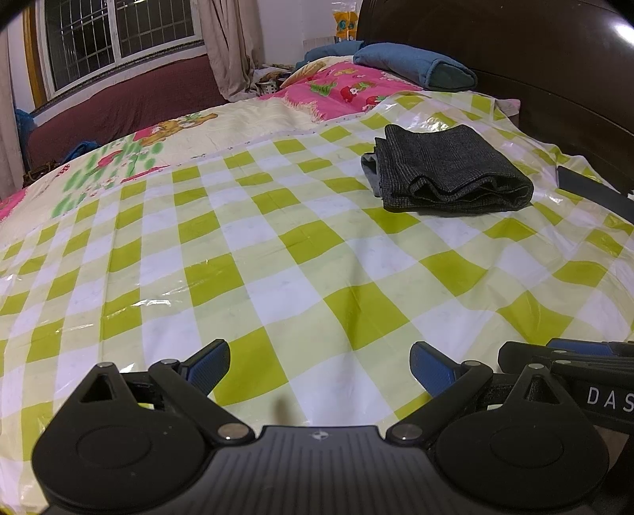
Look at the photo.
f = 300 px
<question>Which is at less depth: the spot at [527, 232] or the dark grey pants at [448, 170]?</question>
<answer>spot at [527, 232]</answer>
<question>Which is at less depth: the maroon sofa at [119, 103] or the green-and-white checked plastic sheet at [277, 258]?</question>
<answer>green-and-white checked plastic sheet</answer>
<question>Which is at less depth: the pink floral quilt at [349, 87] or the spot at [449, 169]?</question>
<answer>spot at [449, 169]</answer>
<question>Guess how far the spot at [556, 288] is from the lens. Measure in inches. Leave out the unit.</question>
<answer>8.2</answer>
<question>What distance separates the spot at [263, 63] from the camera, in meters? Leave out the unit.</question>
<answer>1.772</answer>
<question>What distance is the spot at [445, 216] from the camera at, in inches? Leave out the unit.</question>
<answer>13.6</answer>
